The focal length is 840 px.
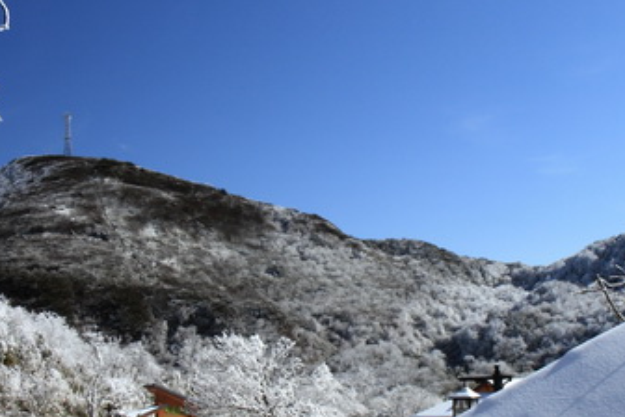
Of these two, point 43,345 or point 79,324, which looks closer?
point 43,345

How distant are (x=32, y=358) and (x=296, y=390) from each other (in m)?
9.38

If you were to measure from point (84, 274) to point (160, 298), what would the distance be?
7626mm

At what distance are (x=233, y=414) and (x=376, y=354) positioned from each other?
155 ft

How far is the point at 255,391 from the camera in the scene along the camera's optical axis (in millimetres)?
24572

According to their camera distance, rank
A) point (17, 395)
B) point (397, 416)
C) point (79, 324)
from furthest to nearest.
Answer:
point (79, 324) > point (397, 416) > point (17, 395)

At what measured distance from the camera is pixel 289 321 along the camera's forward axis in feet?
242

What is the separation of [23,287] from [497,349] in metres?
39.0

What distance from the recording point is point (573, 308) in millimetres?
77060

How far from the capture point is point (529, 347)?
7053 cm

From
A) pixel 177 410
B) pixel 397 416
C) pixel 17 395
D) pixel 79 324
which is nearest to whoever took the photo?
pixel 177 410

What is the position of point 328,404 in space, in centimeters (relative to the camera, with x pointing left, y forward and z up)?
(-56, 2926, -694)

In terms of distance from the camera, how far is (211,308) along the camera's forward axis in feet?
225

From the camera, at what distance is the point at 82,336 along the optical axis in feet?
162

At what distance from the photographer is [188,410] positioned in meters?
24.1

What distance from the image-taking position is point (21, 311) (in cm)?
3497

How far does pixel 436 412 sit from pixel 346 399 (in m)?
5.51

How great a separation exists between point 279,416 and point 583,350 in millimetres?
18003

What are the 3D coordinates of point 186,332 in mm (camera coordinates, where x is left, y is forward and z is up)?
(9331, 63045, -9295)

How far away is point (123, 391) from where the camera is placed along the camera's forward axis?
29.4 m

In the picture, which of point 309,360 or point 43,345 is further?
point 309,360

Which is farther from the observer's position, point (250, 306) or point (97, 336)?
point (250, 306)

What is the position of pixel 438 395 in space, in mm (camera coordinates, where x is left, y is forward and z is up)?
(-8180, 53631, -12204)
